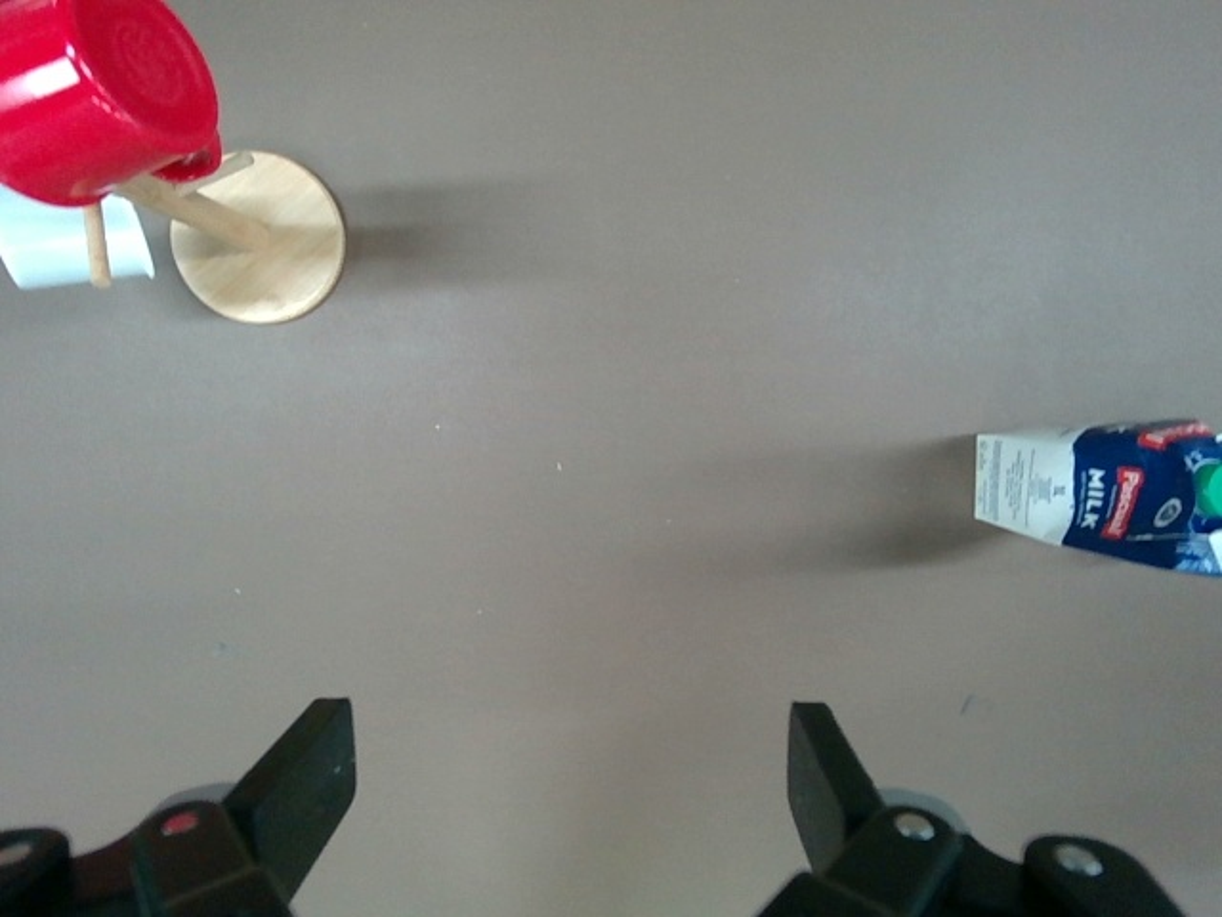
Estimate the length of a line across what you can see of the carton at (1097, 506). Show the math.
Actual size ≈ 8.3 cm
Edges: (1097, 426), (1097, 553)
Size in the image = 553 − 426 = 127 px
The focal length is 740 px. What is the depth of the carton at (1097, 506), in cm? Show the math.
Depth = focal length × actual size ÷ size in the image = 740 × 8.3 ÷ 127 = 48.4 cm
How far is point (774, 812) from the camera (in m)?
0.64
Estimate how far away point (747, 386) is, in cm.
59.1
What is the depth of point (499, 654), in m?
0.60
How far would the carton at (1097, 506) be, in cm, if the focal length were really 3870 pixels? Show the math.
Depth = focal length × actual size ÷ size in the image = 3870 × 8.3 ÷ 127 = 252.9 cm
